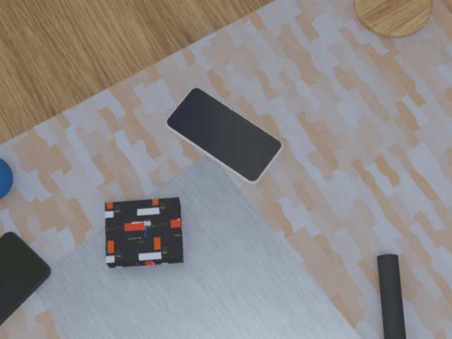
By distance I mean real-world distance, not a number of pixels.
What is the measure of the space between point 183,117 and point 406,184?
292 mm

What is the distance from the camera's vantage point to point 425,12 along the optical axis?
100.3cm

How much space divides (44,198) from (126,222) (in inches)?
4.64

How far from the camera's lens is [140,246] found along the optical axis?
883 mm

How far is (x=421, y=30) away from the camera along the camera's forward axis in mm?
1010

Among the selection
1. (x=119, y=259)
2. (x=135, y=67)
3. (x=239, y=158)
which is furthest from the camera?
(x=135, y=67)

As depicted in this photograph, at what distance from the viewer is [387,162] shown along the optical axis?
94.5cm

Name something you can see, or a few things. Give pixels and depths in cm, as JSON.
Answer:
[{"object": "phone", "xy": [224, 135], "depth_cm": 95.2}]

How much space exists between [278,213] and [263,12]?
0.286 metres

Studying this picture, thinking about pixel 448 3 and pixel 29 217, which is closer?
pixel 29 217

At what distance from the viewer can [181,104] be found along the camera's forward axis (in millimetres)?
968

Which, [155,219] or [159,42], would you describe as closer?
[155,219]

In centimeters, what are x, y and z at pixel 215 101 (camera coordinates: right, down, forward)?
(-1.3, -8.8, 96.9)

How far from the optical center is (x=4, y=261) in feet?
2.950

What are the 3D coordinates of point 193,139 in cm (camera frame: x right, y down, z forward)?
(-4.1, -3.8, 95.1)

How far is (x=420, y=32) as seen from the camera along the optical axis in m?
1.009

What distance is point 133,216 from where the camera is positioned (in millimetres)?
895

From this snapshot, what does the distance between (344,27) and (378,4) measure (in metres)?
0.054
